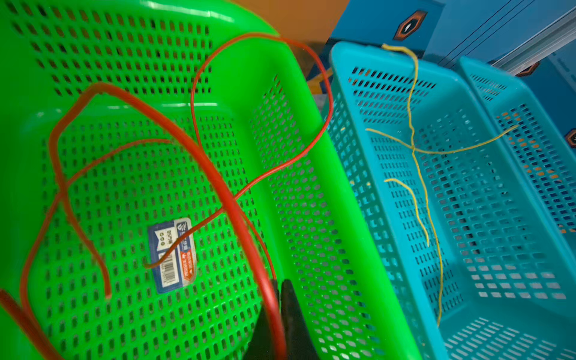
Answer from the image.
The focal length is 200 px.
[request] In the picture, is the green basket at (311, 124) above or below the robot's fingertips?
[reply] above
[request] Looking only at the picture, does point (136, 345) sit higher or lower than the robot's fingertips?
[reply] lower
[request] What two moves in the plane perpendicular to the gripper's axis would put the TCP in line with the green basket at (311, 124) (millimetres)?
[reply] 25mm right and 48mm up
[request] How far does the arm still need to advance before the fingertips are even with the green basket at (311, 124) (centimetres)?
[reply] 11.0cm
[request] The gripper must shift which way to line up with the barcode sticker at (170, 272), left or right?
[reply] left
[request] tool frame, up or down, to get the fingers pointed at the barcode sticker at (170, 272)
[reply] down
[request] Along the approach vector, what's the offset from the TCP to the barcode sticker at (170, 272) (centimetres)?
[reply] 5.7cm
